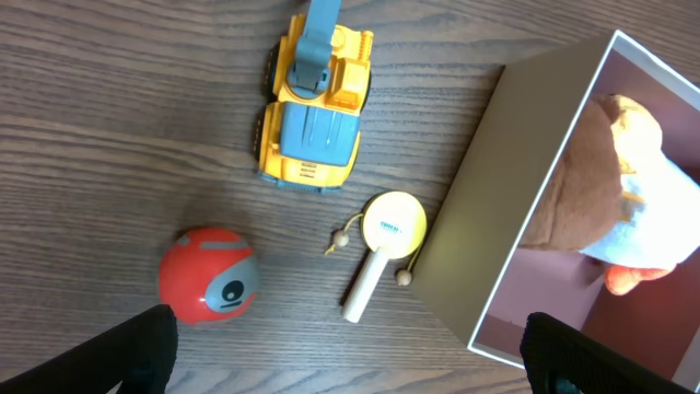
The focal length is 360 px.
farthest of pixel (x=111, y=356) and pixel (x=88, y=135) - Pixel (x=88, y=135).
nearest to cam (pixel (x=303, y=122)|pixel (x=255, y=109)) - Pixel (x=303, y=122).
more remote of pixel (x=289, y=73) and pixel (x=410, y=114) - Pixel (x=410, y=114).
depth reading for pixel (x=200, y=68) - 22.5 cm.
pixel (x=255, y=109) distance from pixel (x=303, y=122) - 7.3 cm.
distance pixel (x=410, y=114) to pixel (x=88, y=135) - 21.2 cm.
